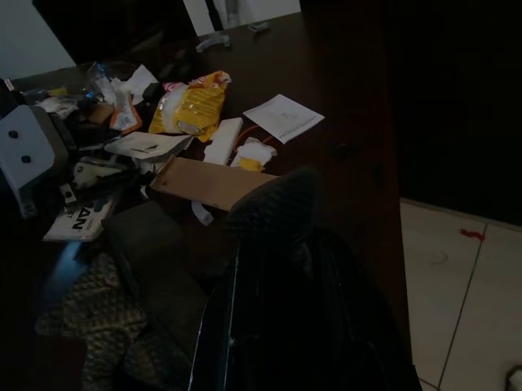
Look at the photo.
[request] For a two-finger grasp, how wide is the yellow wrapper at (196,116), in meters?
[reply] 0.045m
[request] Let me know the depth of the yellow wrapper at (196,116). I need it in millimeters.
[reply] Roughly 371mm from the viewpoint.
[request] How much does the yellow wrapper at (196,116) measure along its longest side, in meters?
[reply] It comes to about 0.078m.
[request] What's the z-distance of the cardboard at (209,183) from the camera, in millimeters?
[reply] Looks like 292mm.
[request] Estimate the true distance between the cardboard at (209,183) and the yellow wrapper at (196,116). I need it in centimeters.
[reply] My estimate is 11.3cm.
